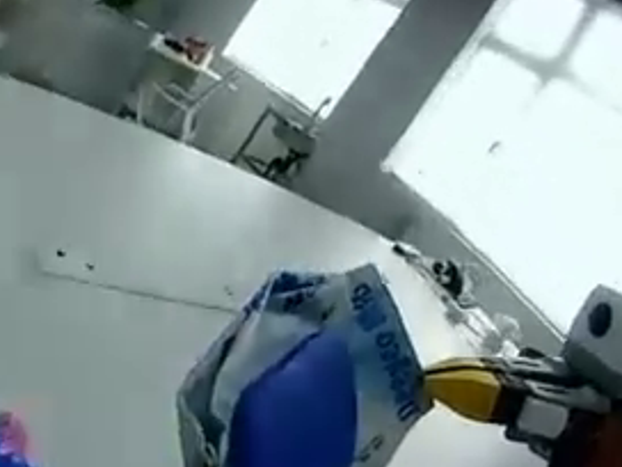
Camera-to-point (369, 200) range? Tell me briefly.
I'd estimate 3.1 meters.

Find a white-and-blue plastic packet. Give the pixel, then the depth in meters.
(302, 399), 0.2 meters

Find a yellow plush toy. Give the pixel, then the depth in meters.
I can't answer that: there isn't a yellow plush toy in the photo.

